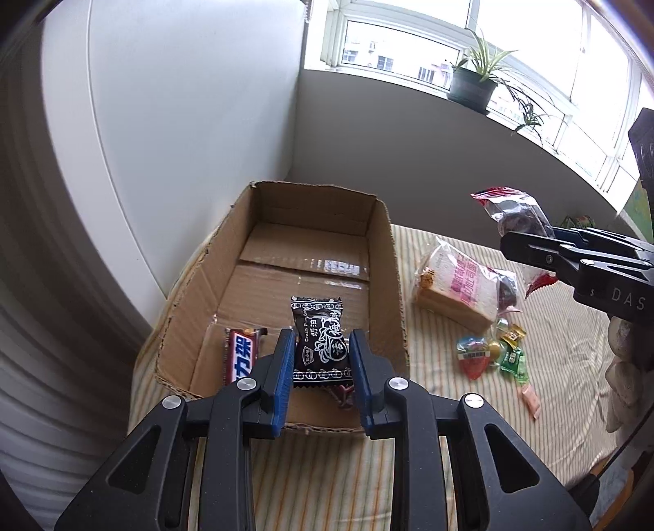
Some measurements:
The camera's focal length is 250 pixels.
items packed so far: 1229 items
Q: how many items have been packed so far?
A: 1229 items have been packed so far.
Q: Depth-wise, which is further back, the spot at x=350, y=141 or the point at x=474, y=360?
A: spot at x=350, y=141
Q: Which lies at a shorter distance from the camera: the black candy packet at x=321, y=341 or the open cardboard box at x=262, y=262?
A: black candy packet
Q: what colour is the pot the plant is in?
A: the plant pot is dark grey.
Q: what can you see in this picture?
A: there's an open cardboard box with packaged snacks in it, more wrapped snacks and sweets on a striped cloth, a potted plant by the window, and black gripper parts.
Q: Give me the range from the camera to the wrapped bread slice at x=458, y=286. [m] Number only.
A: 0.248
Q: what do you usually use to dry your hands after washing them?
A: a towel
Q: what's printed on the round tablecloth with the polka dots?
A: the cloth has stripes rather than polka dots, and no printed words can be seen on it.
